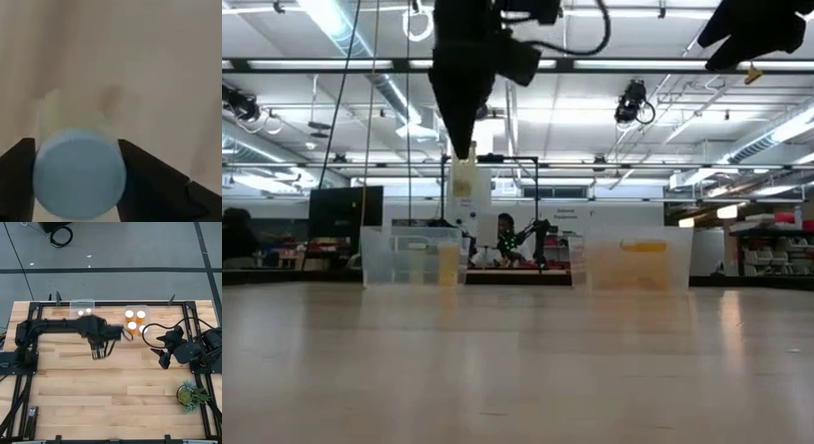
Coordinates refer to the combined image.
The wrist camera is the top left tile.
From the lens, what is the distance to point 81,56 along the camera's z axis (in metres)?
0.244

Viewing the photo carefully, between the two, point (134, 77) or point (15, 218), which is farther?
point (134, 77)

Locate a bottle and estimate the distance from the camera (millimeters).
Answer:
[77,168], 86 millimeters

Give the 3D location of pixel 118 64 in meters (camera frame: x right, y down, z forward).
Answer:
(0.005, -0.034, 0.245)

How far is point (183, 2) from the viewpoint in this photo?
0.230 meters

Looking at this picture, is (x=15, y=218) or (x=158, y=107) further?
(x=158, y=107)

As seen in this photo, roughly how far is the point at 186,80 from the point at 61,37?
9.6 cm

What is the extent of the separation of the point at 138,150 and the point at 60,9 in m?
0.162

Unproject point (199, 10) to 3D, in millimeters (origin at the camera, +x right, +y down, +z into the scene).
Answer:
(58, -68, 232)

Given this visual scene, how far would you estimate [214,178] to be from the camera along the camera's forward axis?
27.6 centimetres

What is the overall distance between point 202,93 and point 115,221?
0.435ft

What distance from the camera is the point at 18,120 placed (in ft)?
0.861

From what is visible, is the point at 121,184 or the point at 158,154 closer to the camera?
the point at 121,184

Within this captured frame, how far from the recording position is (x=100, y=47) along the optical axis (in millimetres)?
241

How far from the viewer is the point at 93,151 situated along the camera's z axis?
0.278ft

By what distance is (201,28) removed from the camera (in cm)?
23.6

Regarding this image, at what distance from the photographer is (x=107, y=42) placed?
0.240m

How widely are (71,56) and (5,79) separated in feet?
0.188
